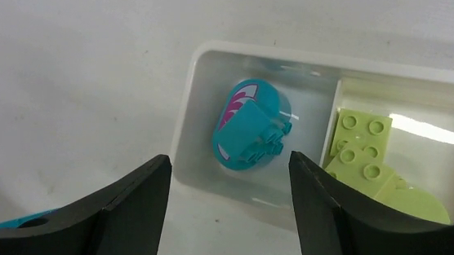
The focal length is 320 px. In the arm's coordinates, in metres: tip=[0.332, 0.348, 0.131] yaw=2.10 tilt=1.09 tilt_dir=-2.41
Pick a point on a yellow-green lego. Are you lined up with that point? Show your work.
Yellow-green lego: pixel (363, 129)
Spot straight below the gripper: (281, 166)
Gap right in the picture ≈ 0.060 m
Gap up in the picture ≈ 0.021 m
Picture right, in the arm's axes = (cos(yaw), sin(yaw)) = (cos(2.10), sin(2.10)) = (-0.505, 0.863)
Picture up, in the arm's axes = (-sin(yaw), cos(yaw)) = (-0.863, -0.505)
Move = gap right × picture right + gap up × picture up = 0.060 × (-0.505, 0.863) + 0.021 × (-0.863, -0.505) = (-0.048, 0.041) m
Target = tip + move = (0.332, 0.348) + (-0.048, 0.041) = (0.284, 0.389) m
Length of the move = √((-0.048)² + 0.041²) = 0.063 m
Lined up (within 0.02 m)? 0.063 ≥ 0.02, so no
